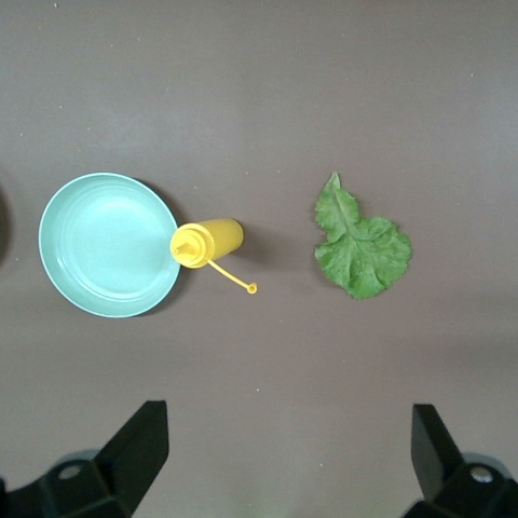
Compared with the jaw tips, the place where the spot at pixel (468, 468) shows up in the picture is lower.
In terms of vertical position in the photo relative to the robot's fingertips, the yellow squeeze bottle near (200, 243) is further up.
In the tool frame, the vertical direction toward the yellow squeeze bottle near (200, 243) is up.
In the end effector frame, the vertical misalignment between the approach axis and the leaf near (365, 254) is 2.2cm up.
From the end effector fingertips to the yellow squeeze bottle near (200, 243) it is 29.8cm.
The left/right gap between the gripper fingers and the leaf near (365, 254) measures 7.4cm to the right.
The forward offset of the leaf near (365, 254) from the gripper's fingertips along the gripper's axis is 40.6cm.
